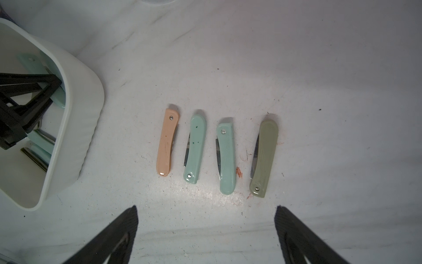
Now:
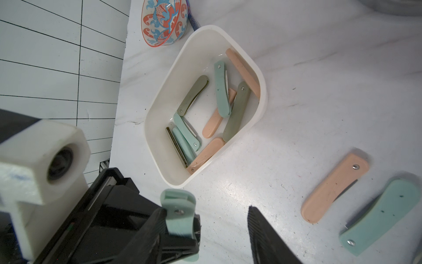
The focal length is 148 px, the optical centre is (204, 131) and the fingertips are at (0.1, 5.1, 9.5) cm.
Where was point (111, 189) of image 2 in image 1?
out of view
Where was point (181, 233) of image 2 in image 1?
out of view
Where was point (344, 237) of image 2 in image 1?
[185, 174]
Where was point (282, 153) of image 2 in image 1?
[132, 128]
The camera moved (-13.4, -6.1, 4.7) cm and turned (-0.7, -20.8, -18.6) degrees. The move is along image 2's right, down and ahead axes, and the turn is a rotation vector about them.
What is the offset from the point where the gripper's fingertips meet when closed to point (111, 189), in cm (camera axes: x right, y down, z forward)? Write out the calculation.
In image 1: out of view, so can't triangulate
Estimated depth ~ 13.0 cm
Right of the camera ~ -8.2 cm
Down from the camera ~ 4.7 cm
Offset = (right, down, depth) - fingertips = (-8.2, 4.7, 13.0) - (0.1, 5.1, 9.5) = (-8.3, -0.4, 3.5) cm
Between the fingers? no
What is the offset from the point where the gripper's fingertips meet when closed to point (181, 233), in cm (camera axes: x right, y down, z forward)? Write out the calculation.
In image 1: out of view, so can't triangulate
Estimated depth ~ 10.8 cm
Right of the camera ~ -1.7 cm
Down from the camera ~ 6.9 cm
Offset = (right, down, depth) - fingertips = (-1.7, 6.9, 10.8) - (0.1, 5.1, 9.5) = (-1.8, 1.8, 1.3) cm
Between the fingers? no
